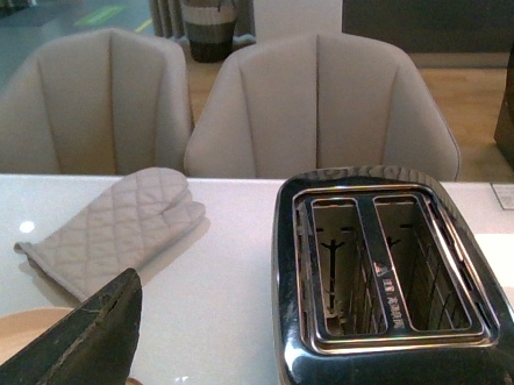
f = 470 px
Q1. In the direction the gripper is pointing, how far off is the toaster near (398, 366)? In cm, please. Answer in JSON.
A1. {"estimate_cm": 10.0}

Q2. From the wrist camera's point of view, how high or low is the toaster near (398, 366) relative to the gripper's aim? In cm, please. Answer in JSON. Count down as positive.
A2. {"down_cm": 15.2}

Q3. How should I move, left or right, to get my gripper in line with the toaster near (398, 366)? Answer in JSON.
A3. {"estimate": "right"}

